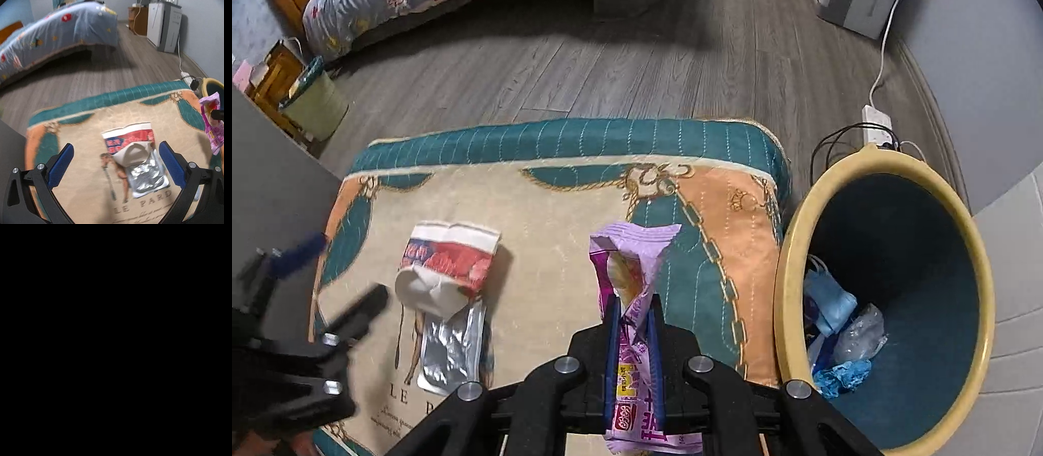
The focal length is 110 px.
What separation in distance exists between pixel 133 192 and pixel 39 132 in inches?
9.95

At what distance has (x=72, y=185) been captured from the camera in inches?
6.42

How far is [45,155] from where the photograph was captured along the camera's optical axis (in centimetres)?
19.6

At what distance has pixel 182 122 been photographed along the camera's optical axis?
212mm

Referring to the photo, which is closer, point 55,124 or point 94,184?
point 94,184

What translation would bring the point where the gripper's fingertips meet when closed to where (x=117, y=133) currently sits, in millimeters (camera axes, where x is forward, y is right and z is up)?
(69, 5, -4)

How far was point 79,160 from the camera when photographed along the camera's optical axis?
0.193 meters

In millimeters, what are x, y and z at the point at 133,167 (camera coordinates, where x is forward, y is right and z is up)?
(170, 39, -100)

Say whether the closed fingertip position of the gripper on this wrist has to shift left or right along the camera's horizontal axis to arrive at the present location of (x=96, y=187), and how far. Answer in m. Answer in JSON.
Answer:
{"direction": "left", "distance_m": 0.038}

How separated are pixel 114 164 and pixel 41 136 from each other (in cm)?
18.7

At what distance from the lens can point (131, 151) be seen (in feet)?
0.516

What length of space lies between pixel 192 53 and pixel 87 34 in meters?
0.952

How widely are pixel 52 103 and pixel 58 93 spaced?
7.9 cm

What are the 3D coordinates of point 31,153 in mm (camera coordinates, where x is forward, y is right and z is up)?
(194, -203, -101)

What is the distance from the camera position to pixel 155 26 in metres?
0.802

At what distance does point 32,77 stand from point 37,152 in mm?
1035

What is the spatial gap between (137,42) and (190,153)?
1345 millimetres

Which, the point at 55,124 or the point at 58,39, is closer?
the point at 55,124

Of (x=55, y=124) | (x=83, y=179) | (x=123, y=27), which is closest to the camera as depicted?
(x=83, y=179)

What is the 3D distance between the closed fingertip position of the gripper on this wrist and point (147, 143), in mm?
64

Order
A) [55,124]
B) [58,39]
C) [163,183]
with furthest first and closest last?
1. [58,39]
2. [55,124]
3. [163,183]

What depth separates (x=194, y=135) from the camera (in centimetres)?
19.0

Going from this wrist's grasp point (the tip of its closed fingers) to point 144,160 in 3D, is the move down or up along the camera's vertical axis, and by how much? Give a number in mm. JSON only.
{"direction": "down", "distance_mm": 49}

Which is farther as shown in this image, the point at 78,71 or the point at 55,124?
the point at 78,71

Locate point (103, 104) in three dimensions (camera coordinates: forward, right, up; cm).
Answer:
(25.0, -2.0, 1.8)

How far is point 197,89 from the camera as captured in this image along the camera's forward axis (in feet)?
1.807

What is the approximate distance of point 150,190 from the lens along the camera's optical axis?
0.147 metres
